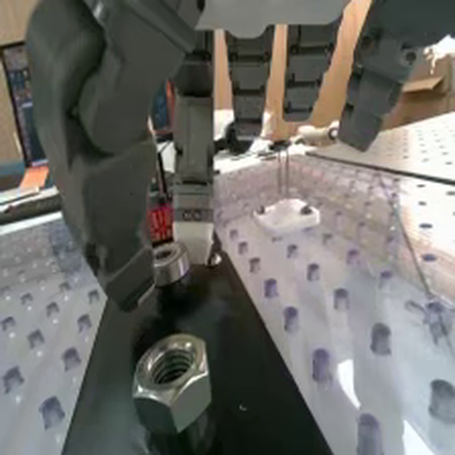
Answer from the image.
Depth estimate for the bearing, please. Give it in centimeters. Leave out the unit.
12.8

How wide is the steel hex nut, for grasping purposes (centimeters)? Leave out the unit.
1.8

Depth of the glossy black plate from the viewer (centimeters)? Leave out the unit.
8.3

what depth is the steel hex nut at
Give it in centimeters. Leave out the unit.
6.5

